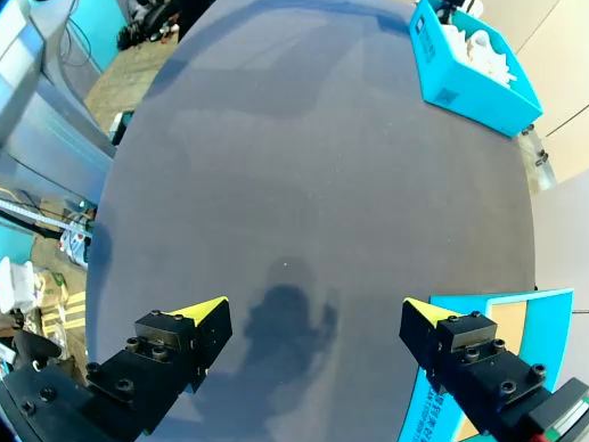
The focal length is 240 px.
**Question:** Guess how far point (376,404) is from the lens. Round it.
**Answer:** Roughly 12 in from the viewpoint.

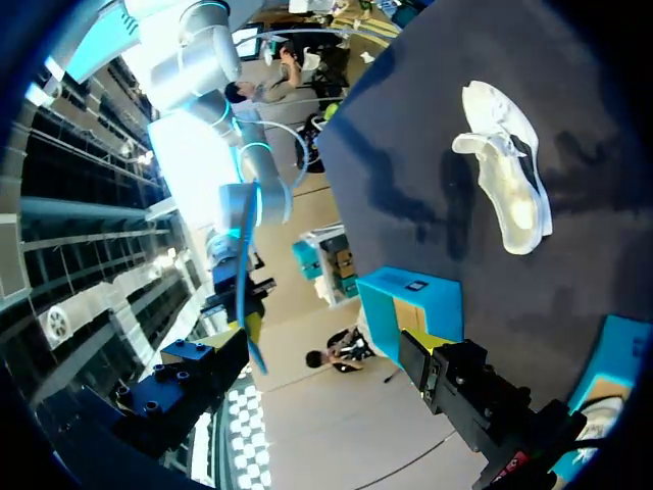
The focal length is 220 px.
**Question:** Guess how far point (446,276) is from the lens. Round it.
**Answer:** Roughly 20 in from the viewpoint.

